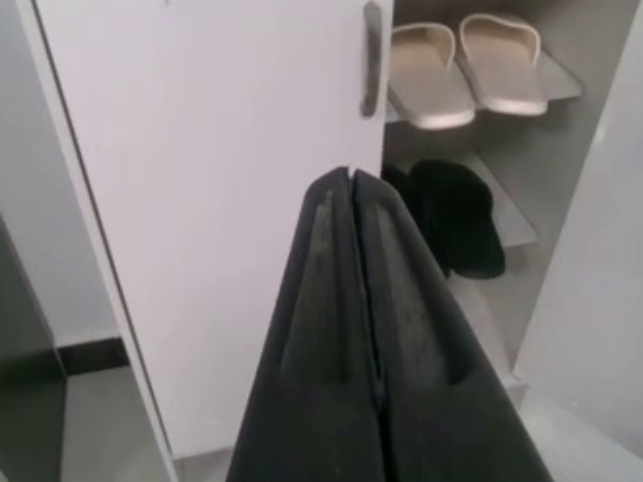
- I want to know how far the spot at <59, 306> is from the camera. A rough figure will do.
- ~35 in
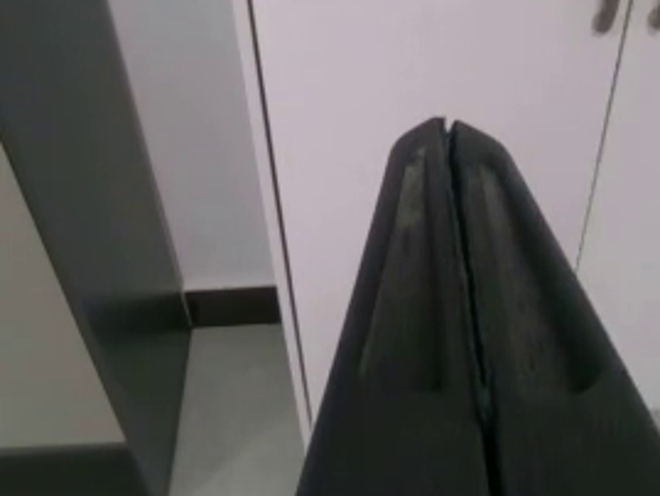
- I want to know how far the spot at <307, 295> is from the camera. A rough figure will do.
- ~26 in
